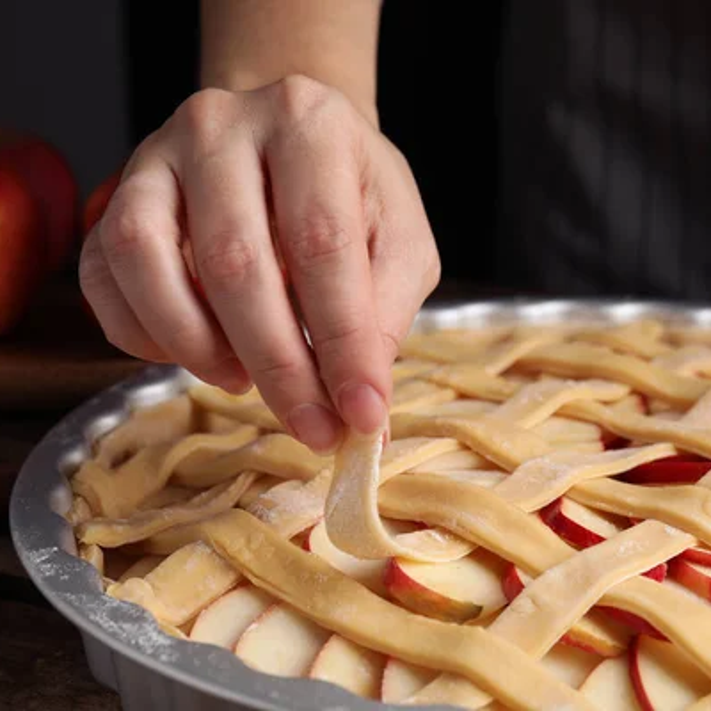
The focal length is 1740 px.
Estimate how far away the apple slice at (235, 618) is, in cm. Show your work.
Endpoints: (254, 586), (205, 643)
Actual size ≈ 1.9 cm
Size in the image = sqrt((254 - 205)^2 + (643 - 586)^2) = 75 px
Depth = focal length * actual size / size in the image = 1740 * 1.9 / 75 = 44.1 cm
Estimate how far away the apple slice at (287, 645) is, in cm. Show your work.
Endpoints: (249, 626), (313, 662)
Actual size ≈ 1.8 cm
Size in the image = sqrt((313 - 249)^2 + (662 - 626)^2) = 73 px
Depth = focal length * actual size / size in the image = 1740 * 1.8 / 73 = 42.9 cm
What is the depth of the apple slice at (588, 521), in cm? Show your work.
Endpoints: (540, 512), (610, 537)
Actual size ≈ 2.0 cm
Size in the image = sqrt((610 - 540)^2 + (537 - 512)^2) = 74 px
Depth = focal length * actual size / size in the image = 1740 * 2.0 / 74 = 47.0 cm
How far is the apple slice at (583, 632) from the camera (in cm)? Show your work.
Endpoints: (501, 584), (625, 649)
Actual size ≈ 3.4 cm
Size in the image = sqrt((625 - 501)^2 + (649 - 584)^2) = 140 px
Depth = focal length * actual size / size in the image = 1740 * 3.4 / 140 = 42.3 cm
